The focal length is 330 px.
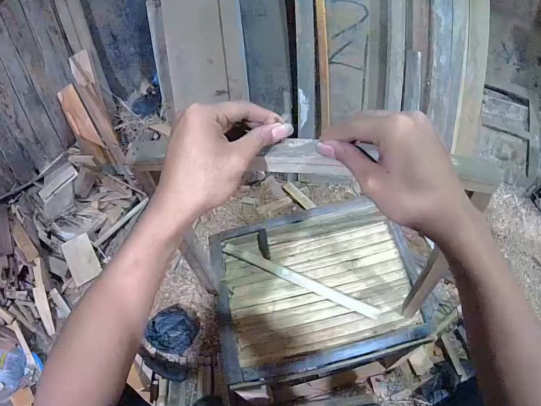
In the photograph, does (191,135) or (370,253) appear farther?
(370,253)

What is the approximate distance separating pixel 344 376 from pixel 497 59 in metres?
1.51

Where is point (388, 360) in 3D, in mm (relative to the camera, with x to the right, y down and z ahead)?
(311, 393, 745)

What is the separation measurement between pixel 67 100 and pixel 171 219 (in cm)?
153.7

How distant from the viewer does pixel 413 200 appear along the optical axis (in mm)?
231

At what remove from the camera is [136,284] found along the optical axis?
0.25 m

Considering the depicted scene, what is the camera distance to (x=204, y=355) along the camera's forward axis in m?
0.88

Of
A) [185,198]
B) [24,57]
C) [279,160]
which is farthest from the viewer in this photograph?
[24,57]

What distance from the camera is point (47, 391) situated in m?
0.20

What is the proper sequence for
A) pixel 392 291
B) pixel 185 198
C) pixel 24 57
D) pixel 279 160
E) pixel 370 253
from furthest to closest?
pixel 24 57, pixel 370 253, pixel 392 291, pixel 279 160, pixel 185 198

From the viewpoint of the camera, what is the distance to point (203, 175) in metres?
0.26

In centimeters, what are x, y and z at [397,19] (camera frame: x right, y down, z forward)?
(41.9, -62.5, 92.8)

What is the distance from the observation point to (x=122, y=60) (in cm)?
154.4

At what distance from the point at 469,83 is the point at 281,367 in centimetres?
110.0

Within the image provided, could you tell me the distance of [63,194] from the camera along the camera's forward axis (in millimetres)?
1222

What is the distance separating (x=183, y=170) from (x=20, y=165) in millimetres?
1706

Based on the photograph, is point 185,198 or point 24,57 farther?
point 24,57

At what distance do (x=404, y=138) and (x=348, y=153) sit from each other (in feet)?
0.20

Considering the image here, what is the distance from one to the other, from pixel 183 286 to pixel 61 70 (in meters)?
1.34

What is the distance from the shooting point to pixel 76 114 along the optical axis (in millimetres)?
1396

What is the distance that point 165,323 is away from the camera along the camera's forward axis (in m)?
0.95

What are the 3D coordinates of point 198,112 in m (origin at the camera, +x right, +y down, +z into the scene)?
(-0.057, -0.074, 0.258)

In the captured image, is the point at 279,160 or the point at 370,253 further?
the point at 370,253
